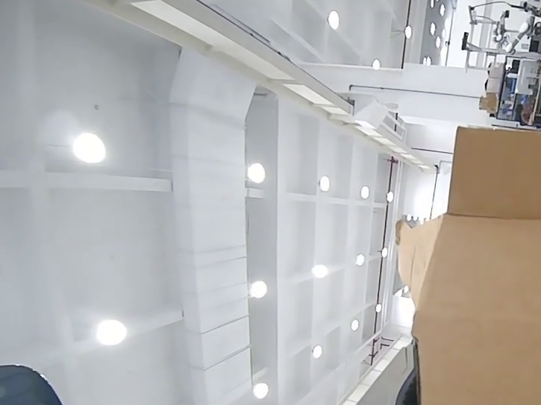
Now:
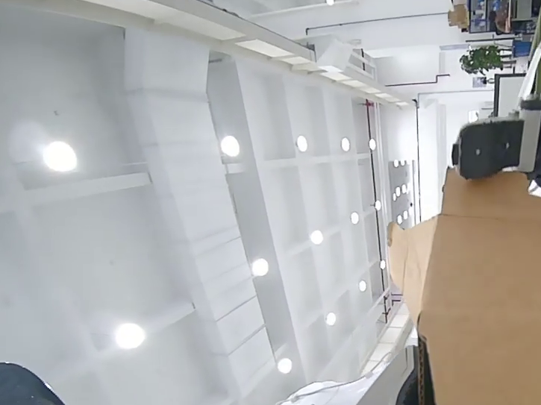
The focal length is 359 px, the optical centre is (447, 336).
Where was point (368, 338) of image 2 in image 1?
[350, 377]
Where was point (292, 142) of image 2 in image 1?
[315, 181]
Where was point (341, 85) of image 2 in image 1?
[371, 140]
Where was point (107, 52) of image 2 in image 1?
[160, 64]
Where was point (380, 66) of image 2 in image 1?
[411, 131]
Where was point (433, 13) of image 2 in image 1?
[466, 96]
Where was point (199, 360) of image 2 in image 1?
[174, 370]
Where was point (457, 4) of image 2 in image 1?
[489, 91]
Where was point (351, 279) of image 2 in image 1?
[344, 317]
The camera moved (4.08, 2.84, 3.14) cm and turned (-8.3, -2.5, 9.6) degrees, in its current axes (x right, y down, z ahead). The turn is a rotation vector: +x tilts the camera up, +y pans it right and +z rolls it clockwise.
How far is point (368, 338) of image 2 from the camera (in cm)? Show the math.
In image 1: (350, 377)
Lens distortion: small
Corrected for the turn = (350, 377) rotated by (8.3, 2.5, -9.6) degrees = (371, 339)
Parallax in x = 371 - 368 = 3 px, too small to triangulate
Estimated depth ≈ 661.8 cm
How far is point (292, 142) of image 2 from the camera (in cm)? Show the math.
In image 1: (315, 181)
Lens distortion: too large to triangulate
Estimated depth ≈ 464.2 cm
